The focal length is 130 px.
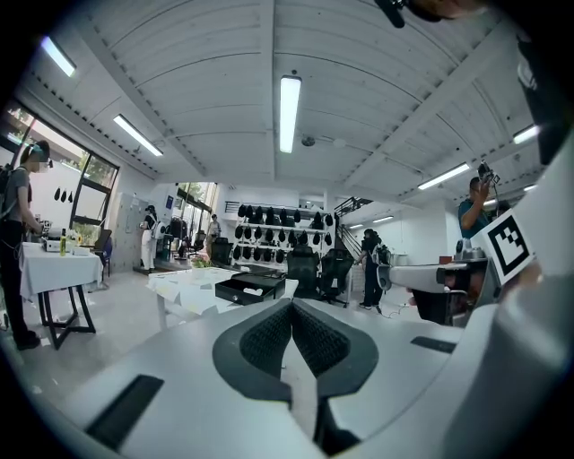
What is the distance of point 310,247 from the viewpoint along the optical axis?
2.150m

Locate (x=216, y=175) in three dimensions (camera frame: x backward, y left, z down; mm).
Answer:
(-3232, 1959, -1507)

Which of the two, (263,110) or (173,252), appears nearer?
(263,110)

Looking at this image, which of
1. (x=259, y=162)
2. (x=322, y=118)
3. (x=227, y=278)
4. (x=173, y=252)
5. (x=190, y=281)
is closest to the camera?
(x=190, y=281)

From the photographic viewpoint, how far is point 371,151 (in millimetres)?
2030

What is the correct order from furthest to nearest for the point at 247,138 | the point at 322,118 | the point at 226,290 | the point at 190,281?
1. the point at 247,138
2. the point at 322,118
3. the point at 190,281
4. the point at 226,290

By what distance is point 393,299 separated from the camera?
236.1 centimetres

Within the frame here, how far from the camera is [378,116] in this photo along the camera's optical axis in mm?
1342

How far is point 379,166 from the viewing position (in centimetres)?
241.2

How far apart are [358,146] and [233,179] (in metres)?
2.972

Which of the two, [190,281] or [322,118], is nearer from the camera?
[190,281]

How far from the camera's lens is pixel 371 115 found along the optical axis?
134.9cm

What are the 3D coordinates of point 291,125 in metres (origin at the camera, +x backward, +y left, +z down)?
(-1.433, -0.026, -1.322)

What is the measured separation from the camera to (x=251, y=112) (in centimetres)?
153.8

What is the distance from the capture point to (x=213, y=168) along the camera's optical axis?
120.29 inches

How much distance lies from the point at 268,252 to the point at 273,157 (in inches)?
72.32

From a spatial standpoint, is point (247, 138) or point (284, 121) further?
point (247, 138)

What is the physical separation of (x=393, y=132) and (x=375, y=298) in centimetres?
284.8

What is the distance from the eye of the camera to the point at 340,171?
9.519 ft

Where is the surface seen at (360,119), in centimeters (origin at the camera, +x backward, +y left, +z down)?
(-147.7, -99.6, -158.9)

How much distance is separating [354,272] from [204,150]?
405.6 cm

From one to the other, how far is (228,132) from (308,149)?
4.831 feet

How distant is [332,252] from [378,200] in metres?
2.663
